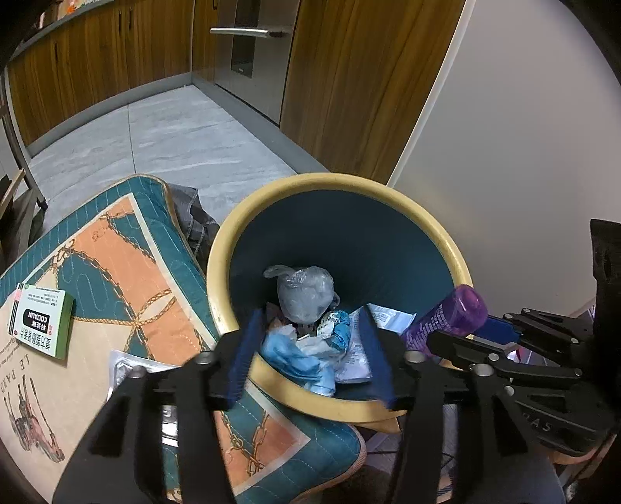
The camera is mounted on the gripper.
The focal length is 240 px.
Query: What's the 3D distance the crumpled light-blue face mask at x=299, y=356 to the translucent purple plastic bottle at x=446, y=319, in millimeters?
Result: 169 mm
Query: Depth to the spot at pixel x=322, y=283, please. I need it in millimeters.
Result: 325 mm
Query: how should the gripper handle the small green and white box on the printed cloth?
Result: Grip it lightly by its opposite sides so the thin carton doesn't get crushed.
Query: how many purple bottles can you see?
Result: just one
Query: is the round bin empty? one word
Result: No
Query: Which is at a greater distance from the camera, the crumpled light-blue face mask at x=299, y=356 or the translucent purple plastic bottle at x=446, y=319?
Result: the crumpled light-blue face mask
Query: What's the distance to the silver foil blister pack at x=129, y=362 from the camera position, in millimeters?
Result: 136 mm
